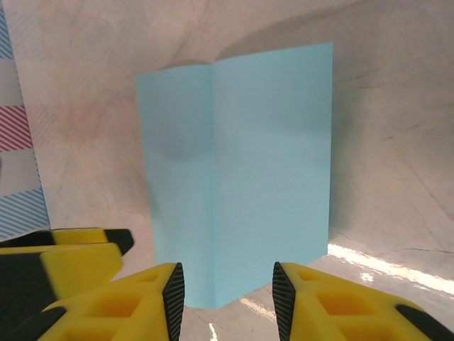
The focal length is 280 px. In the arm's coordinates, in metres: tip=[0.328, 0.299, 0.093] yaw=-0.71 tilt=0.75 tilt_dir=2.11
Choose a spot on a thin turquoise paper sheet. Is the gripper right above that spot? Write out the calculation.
Thin turquoise paper sheet: at (237, 128)
Going straight down, the gripper lands at: (326, 208)
Gap right in the image ≈ -0.060 m
Gap up in the image ≈ 0.041 m
Image right, in the arm's axes = (cos(yaw), sin(yaw)) = (cos(-0.71), sin(-0.71)) = (0.758, -0.652)
Image up, in the arm's axes = (-sin(yaw), cos(yaw)) = (0.652, 0.758)
Move = gap right × image right + gap up × image up = -0.060 × (0.758, -0.652) + 0.041 × (0.652, 0.758) = (-0.019, 0.070) m
Goal = tip + move = (0.328, 0.299) + (-0.019, 0.070) = (0.309, 0.369) m
Distance to move = √((-0.019)² + 0.070²) = 0.073 m
Lined up (within 0.02 m)? 0.073 ≥ 0.02, so no
